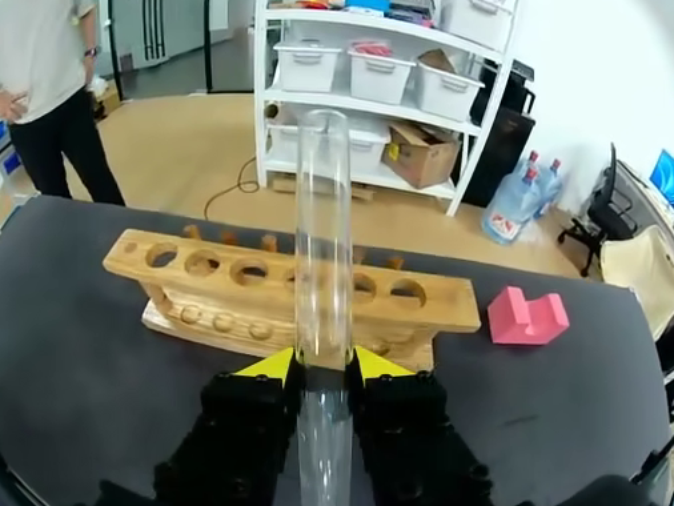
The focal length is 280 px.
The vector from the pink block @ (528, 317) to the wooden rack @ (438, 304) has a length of 0.13 m.
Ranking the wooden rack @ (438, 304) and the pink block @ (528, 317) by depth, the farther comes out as the pink block.
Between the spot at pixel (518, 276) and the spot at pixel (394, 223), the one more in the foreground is the spot at pixel (518, 276).
